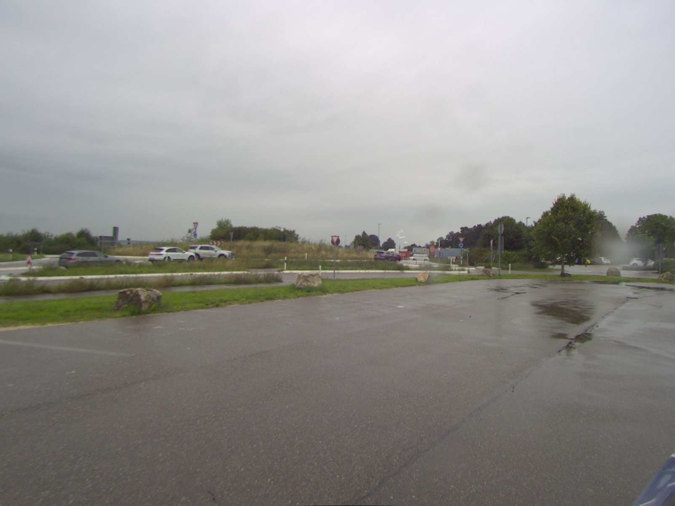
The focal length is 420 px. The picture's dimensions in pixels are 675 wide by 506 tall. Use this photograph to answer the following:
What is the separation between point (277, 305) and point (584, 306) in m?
7.95

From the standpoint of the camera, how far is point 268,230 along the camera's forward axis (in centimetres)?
6962

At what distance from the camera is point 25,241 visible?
75355 mm

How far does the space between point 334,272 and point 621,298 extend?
83.9ft

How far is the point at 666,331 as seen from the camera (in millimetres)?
7467

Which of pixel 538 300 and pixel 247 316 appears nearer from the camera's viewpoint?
pixel 247 316

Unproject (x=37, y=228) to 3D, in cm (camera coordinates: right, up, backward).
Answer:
(-5639, 438, -8022)

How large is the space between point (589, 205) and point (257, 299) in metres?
25.3

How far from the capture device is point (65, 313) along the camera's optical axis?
8002 mm

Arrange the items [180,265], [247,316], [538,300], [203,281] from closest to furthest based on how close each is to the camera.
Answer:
[247,316]
[538,300]
[203,281]
[180,265]

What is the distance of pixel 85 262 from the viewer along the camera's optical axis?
1160 inches

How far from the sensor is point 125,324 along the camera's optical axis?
711 cm

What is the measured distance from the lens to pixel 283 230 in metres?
74.8

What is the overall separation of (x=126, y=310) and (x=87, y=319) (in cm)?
77

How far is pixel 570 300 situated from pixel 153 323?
11.1m

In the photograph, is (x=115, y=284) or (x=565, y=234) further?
(x=565, y=234)

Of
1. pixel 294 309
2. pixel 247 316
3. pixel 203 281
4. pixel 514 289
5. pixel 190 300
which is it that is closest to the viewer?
pixel 247 316

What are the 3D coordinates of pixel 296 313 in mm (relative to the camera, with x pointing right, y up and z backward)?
(-835, -1199, -8709)

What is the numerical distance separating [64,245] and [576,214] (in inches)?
3287

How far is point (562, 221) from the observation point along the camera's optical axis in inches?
1083

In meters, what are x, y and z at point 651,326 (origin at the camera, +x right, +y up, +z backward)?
(6.11, -1.38, -8.01)

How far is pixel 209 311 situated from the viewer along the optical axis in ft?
28.2

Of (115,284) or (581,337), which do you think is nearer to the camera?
(115,284)
